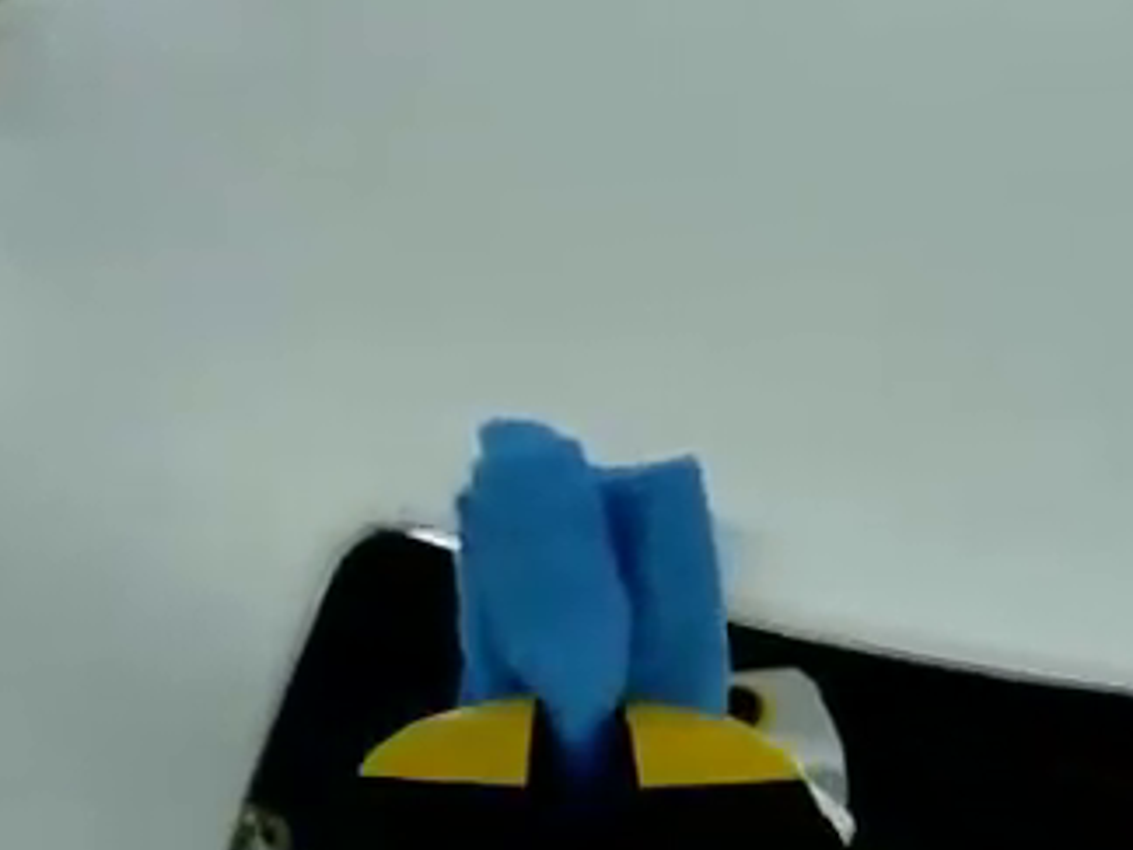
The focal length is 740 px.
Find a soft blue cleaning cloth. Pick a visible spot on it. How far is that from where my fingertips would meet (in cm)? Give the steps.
Where the fingertips would meet: at (604, 676), depth ~ 12.8 cm
Soft blue cleaning cloth: at (585, 564), depth ~ 11.0 cm
Ahead = object depth - fingertip depth = 11.0 - 12.8 = -1.8 cm
Right of the fingertips ~ -0.5 cm
Down from the fingertips ~ -2.6 cm
Distance = sqrt(ahead**2 + right**2 + down**2) = sqrt((-1.8)**2 + (-0.5)**2 + (-2.6)**2) = 3.2 cm
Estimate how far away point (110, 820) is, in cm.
14.0
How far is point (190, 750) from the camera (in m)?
0.14
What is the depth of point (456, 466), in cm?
16.3
